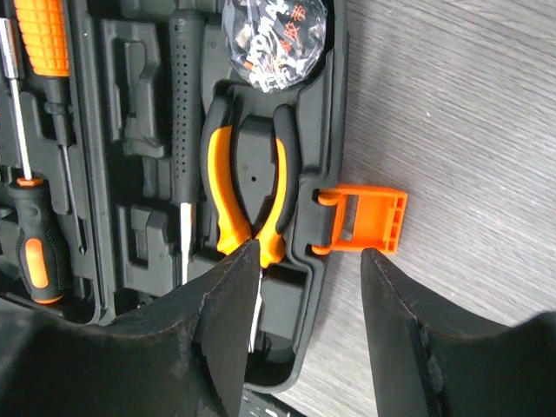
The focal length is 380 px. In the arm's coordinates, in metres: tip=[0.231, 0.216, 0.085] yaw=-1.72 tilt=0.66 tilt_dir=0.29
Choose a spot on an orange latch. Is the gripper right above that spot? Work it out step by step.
Orange latch: at (382, 201)
Spot straight below the gripper: (340, 216)
Gap right in the image ≈ 0.018 m
Gap up in the image ≈ 0.004 m
Image right, in the arm's axes = (cos(yaw), sin(yaw)) = (cos(-1.72), sin(-1.72)) = (-0.149, -0.989)
Image up, in the arm's axes = (-sin(yaw), cos(yaw)) = (0.989, -0.149)
Move = gap right · image right + gap up · image up = 0.018 · (-0.149, -0.989) + 0.004 · (0.989, -0.149) = (0.001, -0.018) m
Goal = tip + move = (0.231, 0.216) + (0.001, -0.018) = (0.232, 0.198) m
Distance to move = √(0.001² + (-0.018)²) = 0.018 m
Lined up (within 0.02 m)? 0.018 < 0.02, so yes
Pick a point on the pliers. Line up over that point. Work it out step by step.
Pliers: at (234, 226)
Spot straight below the gripper: (340, 216)
Gap right in the image ≈ -0.064 m
Gap up in the image ≈ -0.013 m
Image right, in the arm's axes = (cos(yaw), sin(yaw)) = (cos(-1.72), sin(-1.72)) = (-0.149, -0.989)
Image up, in the arm's axes = (-sin(yaw), cos(yaw)) = (0.989, -0.149)
Move = gap right · image right + gap up · image up = -0.064 · (-0.149, -0.989) + (-0.013) · (0.989, -0.149) = (-0.003, 0.065) m
Goal = tip + move = (0.231, 0.216) + (-0.003, 0.065) = (0.228, 0.281) m
Distance to move = √((-0.003)² + 0.065²) = 0.065 m
Lined up before moving (within 0.02 m)? 0.065 ≥ 0.02, so no
